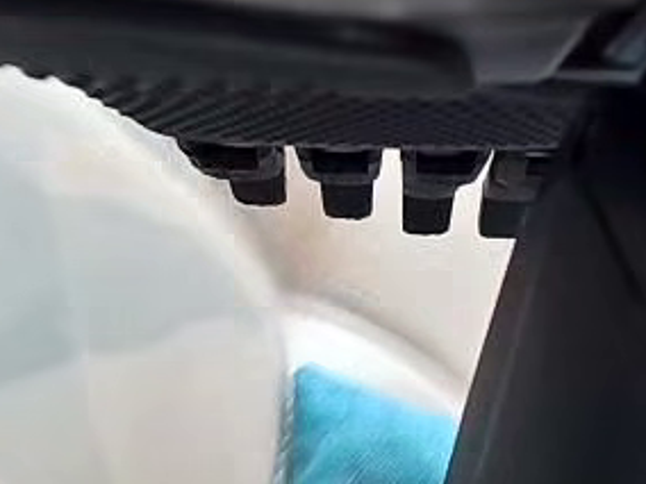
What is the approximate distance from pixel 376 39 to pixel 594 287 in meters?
0.025

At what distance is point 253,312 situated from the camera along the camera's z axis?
27.6cm

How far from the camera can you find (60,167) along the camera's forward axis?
0.231 m

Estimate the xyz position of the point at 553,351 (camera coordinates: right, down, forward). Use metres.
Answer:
(0.019, 0.009, 0.053)

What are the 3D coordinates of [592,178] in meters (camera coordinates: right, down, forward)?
(0.021, -0.005, 0.052)

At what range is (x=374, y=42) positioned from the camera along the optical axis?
0.051 meters

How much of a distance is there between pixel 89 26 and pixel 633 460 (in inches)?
2.07

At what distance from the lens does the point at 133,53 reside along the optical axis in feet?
0.186

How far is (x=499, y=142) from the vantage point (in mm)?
71

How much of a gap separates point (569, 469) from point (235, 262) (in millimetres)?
232

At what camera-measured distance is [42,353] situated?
0.215 m

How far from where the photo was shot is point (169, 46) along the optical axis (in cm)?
5.6

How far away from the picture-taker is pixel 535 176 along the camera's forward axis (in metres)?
0.094

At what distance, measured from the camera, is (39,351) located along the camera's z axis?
214 mm

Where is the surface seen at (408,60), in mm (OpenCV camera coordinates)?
(7, -14, 52)
